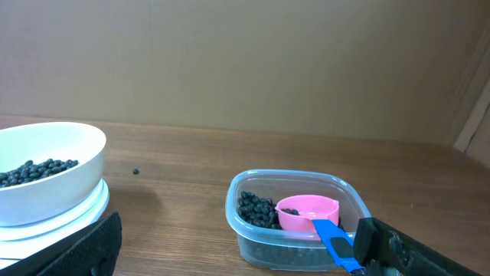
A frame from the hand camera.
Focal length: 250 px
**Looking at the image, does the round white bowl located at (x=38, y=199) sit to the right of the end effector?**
no

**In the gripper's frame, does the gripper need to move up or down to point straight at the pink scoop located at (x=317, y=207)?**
For pointing at the pink scoop located at (x=317, y=207), the required vertical shift in the end effector's frame is down.

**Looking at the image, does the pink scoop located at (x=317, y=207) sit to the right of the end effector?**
yes

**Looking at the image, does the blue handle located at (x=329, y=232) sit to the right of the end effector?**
yes

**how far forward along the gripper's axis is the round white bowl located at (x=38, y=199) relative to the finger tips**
Close to 0.129 m.

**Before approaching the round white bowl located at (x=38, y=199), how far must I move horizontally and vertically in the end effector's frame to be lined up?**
It's 0.209 m to the left and 0.091 m down in the gripper's frame.

